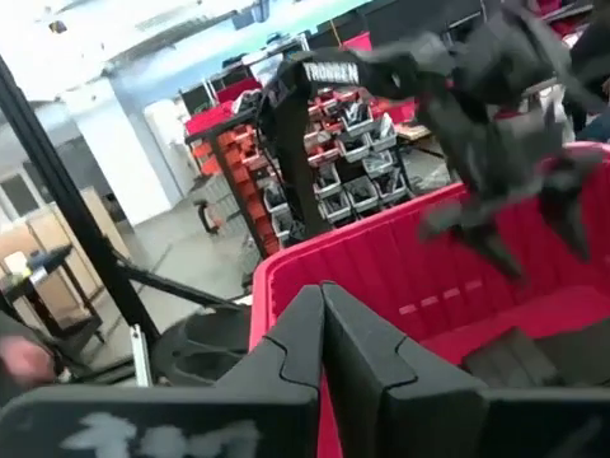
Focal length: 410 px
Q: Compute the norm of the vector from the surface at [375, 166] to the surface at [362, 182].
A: 13 centimeters
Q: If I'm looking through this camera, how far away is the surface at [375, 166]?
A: 232 centimeters
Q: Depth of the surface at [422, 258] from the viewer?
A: 56 centimeters
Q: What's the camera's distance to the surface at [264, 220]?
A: 267 centimeters
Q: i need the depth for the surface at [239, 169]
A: 255 centimeters
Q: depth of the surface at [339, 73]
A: 50 centimeters
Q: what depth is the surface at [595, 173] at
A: 48 centimeters
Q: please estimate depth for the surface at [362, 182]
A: 240 centimeters
